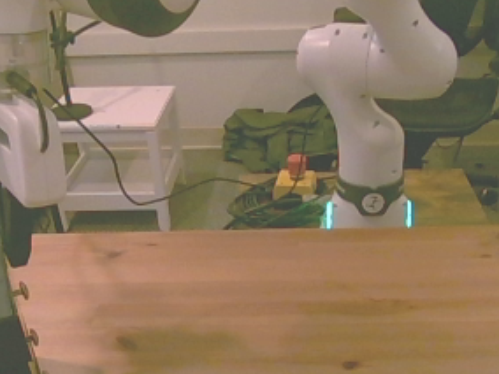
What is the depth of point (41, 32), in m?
0.560
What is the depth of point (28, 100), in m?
0.522
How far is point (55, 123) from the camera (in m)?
0.536
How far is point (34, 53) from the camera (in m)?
0.553
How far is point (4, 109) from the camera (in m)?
0.532
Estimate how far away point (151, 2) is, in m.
0.526
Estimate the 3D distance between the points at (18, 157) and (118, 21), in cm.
13.3
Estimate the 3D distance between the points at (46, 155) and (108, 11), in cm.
12.3
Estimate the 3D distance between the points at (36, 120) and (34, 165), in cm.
3.6
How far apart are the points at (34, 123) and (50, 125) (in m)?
0.013
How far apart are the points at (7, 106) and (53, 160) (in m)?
0.053
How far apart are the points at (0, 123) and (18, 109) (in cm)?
2.8
